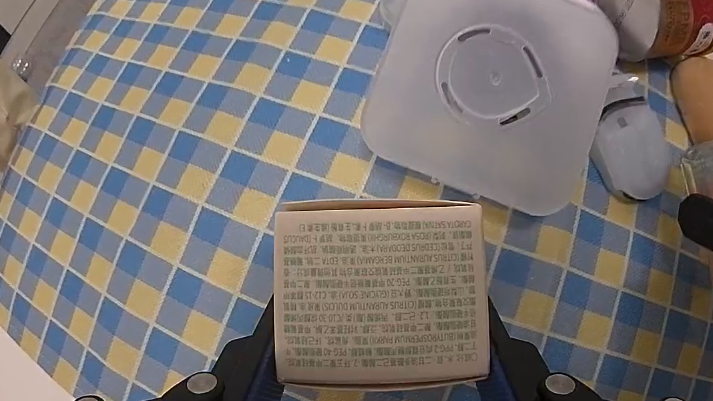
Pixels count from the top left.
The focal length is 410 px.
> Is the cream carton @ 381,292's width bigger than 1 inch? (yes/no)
Yes.
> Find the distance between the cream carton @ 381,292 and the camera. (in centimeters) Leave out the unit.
8.9
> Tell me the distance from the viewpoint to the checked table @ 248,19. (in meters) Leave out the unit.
0.183
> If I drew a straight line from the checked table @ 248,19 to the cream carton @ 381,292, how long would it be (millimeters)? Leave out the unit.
159
